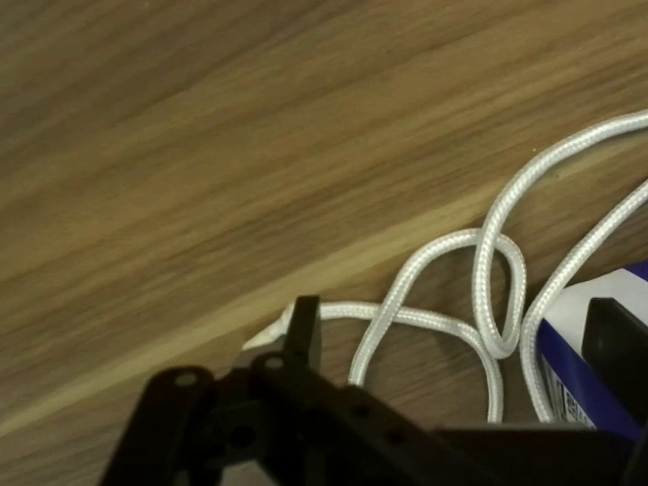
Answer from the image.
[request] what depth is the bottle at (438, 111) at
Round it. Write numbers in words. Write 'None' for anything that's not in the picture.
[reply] None
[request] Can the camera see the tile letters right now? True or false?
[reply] False.
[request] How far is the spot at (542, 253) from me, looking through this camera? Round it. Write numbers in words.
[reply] Twenty-one centimetres.
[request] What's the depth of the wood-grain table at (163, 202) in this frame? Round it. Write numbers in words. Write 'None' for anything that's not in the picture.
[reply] Nineteen centimetres.
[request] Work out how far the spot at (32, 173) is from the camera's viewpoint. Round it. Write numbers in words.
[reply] Eighteen centimetres.
